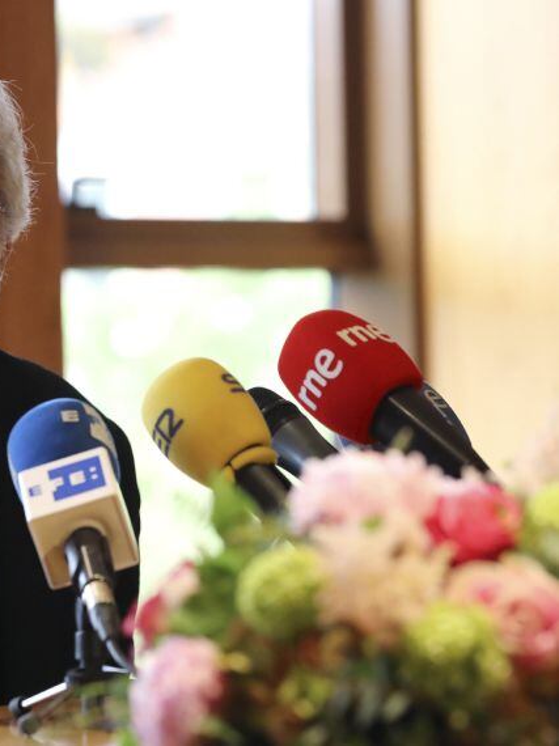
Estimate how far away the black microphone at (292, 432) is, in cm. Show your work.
Edges: (249, 388), (315, 459)
Actual size parallel to the image plane ≈ 6.6 cm
Apparent size = √((315 − 249)² + (459 − 388)²) = 97 px
Focal length ≈ 3480 px
Distance from the camera = focal length × actual size ÷ apparent size = 3480 × 6.6 ÷ 97 = 236.8 cm
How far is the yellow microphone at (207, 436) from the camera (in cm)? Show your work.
Edges: (153, 382), (283, 511)
Actual size parallel to the image plane ≈ 12.4 cm
Apparent size = √((283 − 153)² + (511 − 382)²) = 183 px
Distance from the camera = focal length × actual size ÷ apparent size = 3480 × 12.4 ÷ 183 = 235.8 cm
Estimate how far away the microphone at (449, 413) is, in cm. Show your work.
Edges: (423, 384), (471, 440)
Actual size parallel to the image plane ≈ 5.1 cm
Apparent size = √((471 − 423)² + (440 − 384)²) = 74 px
Distance from the camera = focal length × actual size ÷ apparent size = 3480 × 5.1 ÷ 74 = 239.8 cm
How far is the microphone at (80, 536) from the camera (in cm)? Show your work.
Edges: (64, 397), (126, 671)
Actual size parallel to the image plane ≈ 18.4 cm
Apparent size = √((126 − 64)² + (671 − 397)²) = 281 px
Distance from the camera = focal length × actual size ÷ apparent size = 3480 × 18.4 ÷ 281 = 227.9 cm
